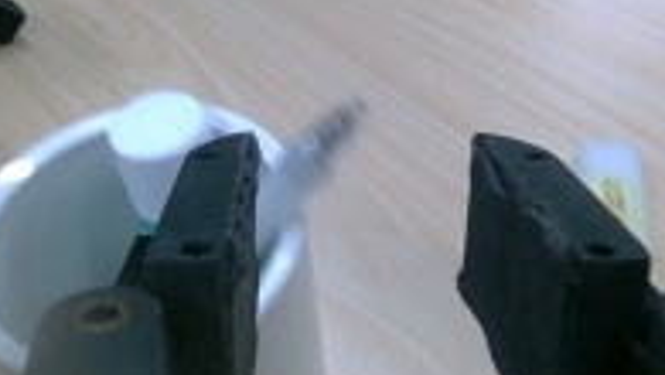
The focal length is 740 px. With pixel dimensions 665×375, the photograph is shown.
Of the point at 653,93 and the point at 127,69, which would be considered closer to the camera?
the point at 653,93

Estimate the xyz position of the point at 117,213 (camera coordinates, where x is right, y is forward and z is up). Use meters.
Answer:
(-0.065, 0.222, -0.008)

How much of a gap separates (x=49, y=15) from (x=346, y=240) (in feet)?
0.796

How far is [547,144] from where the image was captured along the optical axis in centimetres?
31.7

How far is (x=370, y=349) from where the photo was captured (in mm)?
259

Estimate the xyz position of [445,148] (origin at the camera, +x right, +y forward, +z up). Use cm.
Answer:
(4.8, 32.1, 1.7)

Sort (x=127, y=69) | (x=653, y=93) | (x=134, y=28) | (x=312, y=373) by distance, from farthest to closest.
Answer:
(x=134, y=28)
(x=127, y=69)
(x=653, y=93)
(x=312, y=373)

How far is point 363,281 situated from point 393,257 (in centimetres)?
1.6

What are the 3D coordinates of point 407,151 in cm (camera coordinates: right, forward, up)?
(3.2, 32.1, 1.6)

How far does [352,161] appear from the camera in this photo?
320mm

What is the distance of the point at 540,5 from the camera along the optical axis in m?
0.385

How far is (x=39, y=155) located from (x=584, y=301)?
0.536ft

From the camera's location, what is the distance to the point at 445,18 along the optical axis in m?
0.384

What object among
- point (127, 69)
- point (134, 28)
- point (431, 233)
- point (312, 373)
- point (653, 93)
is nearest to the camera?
point (312, 373)

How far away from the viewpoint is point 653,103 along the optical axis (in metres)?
0.329

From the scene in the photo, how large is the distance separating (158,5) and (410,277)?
0.764 feet

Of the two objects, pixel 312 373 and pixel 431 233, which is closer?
pixel 312 373

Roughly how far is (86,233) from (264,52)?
182 mm

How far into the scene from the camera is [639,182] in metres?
0.282

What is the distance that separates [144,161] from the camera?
0.179 metres

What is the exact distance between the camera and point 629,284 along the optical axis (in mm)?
73

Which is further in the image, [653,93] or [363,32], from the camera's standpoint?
[363,32]

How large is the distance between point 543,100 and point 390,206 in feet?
0.303
